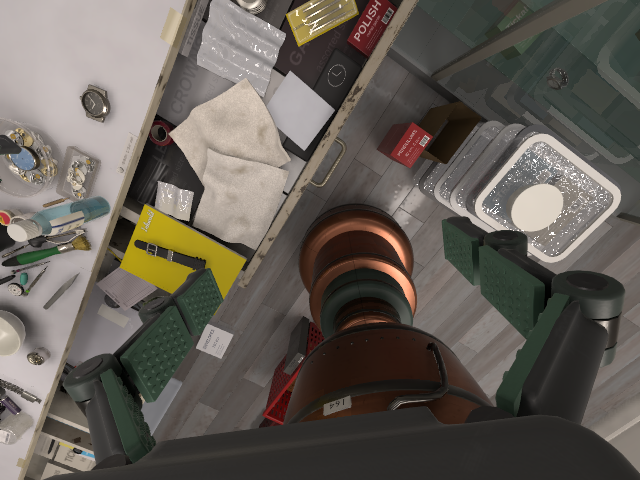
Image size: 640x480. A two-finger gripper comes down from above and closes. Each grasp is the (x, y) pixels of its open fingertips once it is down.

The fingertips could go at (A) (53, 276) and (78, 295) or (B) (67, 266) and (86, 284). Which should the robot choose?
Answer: A

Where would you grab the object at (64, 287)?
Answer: [[54, 278], [76, 295]]

